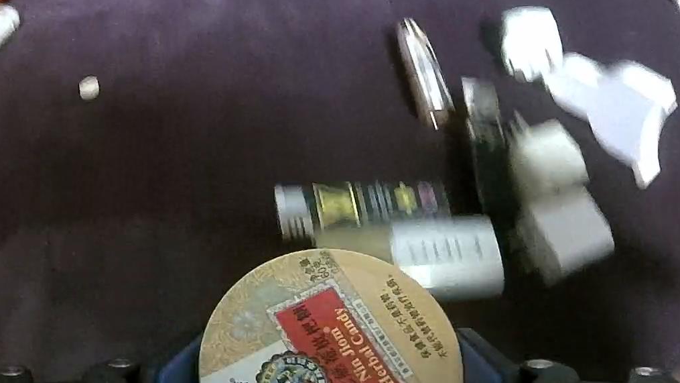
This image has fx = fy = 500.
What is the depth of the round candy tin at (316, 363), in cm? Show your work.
Real size ≈ 6.7 cm
Edge pixels: (199, 363), (461, 363)
Size in the image = 461 - 199 = 262 px
Distance from the camera = focal length * real size / size in the image = 500 * 6.7 / 262 = 12.8 cm
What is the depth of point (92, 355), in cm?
18.5
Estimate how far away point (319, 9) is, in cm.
31.6
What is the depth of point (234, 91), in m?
0.267
